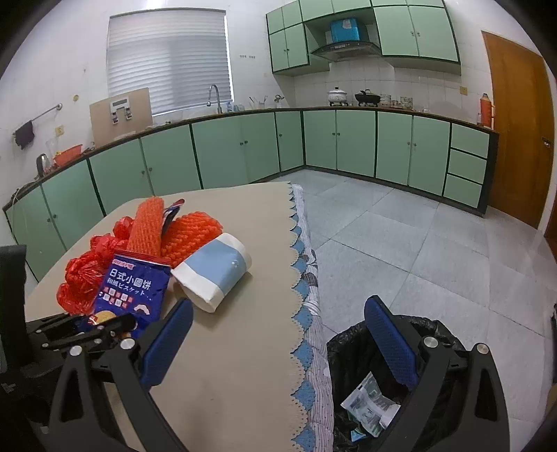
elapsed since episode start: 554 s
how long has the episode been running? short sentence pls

The episode has been running for 554 s.

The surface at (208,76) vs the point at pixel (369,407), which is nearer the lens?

the point at pixel (369,407)

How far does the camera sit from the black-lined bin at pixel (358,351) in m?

0.38 metres

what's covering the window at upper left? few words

closed white blinds

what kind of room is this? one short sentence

It's a kitchen with a long run of green cabinets.

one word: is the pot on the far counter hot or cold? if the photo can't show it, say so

Unknown

